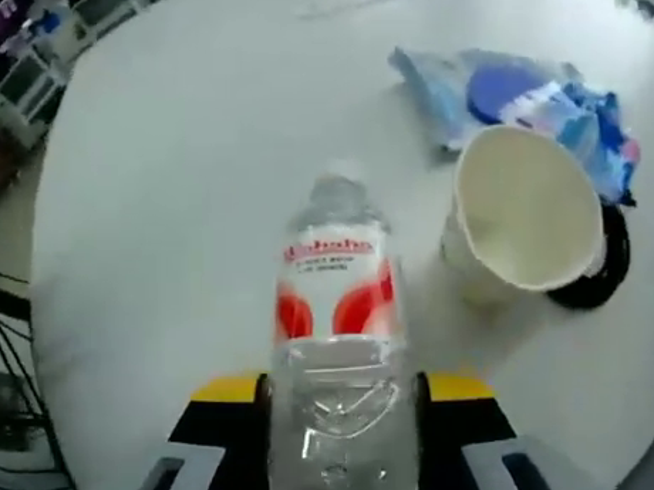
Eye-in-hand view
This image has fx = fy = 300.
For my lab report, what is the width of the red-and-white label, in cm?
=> 4.3 cm
